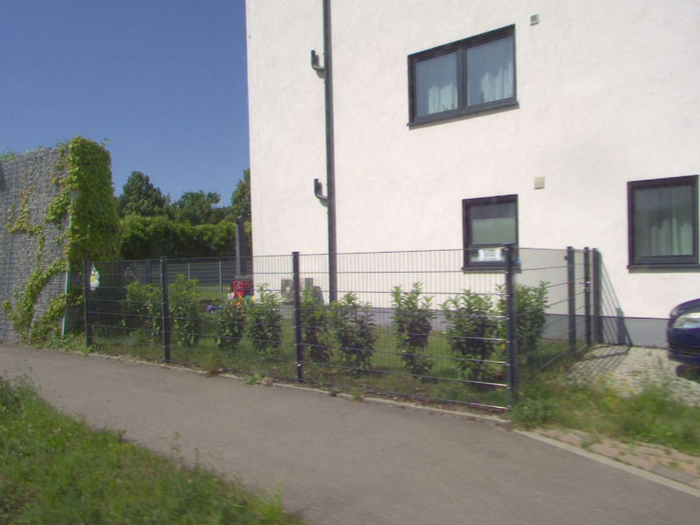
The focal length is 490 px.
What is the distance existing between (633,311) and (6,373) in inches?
354

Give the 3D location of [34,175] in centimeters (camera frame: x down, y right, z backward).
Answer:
(-168, -634, -1021)

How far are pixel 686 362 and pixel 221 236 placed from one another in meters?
31.5

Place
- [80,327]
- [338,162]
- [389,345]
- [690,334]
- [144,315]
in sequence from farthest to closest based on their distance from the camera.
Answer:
1. [338,162]
2. [80,327]
3. [144,315]
4. [389,345]
5. [690,334]

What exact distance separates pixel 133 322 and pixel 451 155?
6.38m

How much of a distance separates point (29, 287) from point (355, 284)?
629 centimetres

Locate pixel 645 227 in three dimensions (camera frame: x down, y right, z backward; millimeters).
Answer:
(-533, 4666, -7468)

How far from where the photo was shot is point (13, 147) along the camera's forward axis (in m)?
12.5

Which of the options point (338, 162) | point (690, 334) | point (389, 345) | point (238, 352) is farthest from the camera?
point (338, 162)

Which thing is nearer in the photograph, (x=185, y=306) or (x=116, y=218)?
(x=185, y=306)

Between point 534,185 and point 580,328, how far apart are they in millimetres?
2713

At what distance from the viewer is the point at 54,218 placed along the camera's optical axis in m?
9.57

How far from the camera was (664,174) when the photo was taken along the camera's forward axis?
7097mm

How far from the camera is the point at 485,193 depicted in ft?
28.9

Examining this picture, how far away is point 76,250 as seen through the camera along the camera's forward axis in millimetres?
9341

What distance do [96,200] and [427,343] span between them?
7.26 metres

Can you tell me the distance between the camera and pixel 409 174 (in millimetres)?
9733

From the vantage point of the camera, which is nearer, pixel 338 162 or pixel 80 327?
pixel 80 327

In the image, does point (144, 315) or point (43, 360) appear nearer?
point (43, 360)

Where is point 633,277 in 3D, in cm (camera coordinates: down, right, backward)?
(22, 441, -736)

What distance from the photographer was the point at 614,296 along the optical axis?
7.53 meters

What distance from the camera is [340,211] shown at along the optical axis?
1084cm

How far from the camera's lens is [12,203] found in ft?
35.0
